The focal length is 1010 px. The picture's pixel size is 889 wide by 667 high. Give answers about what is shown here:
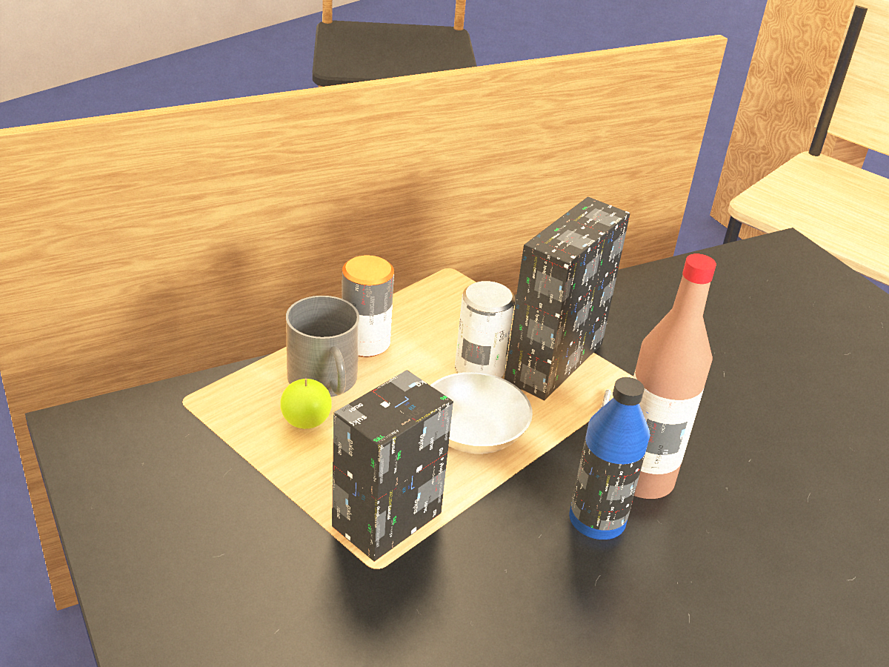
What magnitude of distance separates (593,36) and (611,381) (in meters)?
3.264

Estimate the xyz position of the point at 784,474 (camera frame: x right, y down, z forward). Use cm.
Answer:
(40.9, 17.0, 122.3)

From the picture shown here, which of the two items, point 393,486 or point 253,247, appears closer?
point 393,486

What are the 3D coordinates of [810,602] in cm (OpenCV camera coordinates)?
(38.6, 28.3, 106.8)

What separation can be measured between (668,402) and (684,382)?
31mm

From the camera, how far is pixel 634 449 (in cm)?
103.9

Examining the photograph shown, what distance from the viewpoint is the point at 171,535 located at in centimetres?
107.4

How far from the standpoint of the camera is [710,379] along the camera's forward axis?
1.362 meters

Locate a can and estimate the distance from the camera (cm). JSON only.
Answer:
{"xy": [370, 301], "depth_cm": 128.2}

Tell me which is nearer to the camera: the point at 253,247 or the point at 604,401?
the point at 604,401

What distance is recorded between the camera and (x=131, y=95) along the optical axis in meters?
3.486

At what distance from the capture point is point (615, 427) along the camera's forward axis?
103.4 centimetres

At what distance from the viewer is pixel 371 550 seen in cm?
105.8

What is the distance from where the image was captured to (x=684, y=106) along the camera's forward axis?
1.810m

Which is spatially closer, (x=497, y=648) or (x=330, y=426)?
(x=497, y=648)

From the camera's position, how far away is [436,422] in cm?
102.4

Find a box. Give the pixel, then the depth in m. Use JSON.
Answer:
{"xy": [390, 462], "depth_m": 0.993}

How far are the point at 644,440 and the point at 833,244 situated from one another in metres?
1.267

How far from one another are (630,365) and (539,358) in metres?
0.170
